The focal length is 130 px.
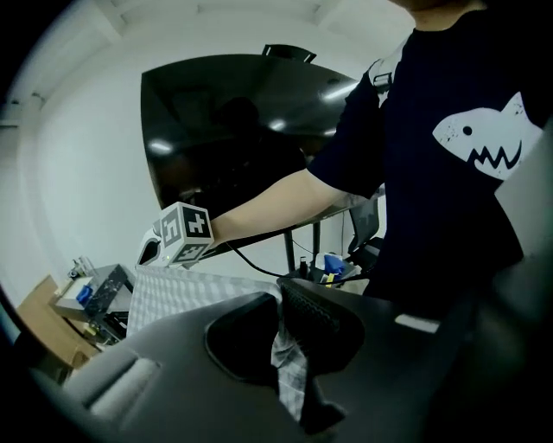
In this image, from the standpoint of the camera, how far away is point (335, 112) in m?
0.423

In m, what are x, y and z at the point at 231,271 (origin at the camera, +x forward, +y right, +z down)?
(1.001, -0.390, 0.440)

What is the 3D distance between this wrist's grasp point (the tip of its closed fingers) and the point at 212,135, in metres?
0.415

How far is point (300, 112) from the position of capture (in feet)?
1.263

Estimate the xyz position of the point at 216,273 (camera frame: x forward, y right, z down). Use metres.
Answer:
(0.962, -0.506, 0.457)

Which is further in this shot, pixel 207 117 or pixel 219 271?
pixel 219 271

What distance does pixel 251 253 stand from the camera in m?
1.008

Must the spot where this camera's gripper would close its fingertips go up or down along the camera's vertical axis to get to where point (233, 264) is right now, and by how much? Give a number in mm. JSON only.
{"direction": "down", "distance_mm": 321}

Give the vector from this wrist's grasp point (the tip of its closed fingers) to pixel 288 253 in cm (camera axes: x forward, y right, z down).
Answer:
(67.7, 5.2, 16.3)

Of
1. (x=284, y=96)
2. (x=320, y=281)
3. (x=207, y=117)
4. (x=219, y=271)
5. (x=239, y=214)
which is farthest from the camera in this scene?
(x=219, y=271)

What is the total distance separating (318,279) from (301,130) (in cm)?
76.2

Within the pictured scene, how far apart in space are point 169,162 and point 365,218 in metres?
1.376

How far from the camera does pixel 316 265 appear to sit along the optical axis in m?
0.791

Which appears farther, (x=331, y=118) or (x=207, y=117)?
(x=331, y=118)

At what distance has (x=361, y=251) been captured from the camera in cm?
105.5

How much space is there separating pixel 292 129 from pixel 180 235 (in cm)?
44.7

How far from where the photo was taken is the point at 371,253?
0.825 metres

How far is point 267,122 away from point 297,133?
0.369 feet

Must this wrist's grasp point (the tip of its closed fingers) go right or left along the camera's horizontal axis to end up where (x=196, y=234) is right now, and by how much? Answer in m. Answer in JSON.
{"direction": "left", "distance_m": 0.134}

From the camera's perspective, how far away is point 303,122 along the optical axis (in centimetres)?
40.0

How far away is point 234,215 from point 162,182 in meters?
0.287

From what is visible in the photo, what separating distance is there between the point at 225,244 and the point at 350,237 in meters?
1.411

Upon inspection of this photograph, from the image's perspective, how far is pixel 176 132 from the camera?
0.281 meters

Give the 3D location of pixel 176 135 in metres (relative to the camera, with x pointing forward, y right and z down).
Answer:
(0.283, -0.294, -0.239)

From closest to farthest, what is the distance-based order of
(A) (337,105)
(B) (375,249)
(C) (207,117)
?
(C) (207,117), (A) (337,105), (B) (375,249)

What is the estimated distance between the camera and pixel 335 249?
139.1 cm

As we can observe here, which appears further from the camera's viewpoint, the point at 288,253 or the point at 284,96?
the point at 288,253
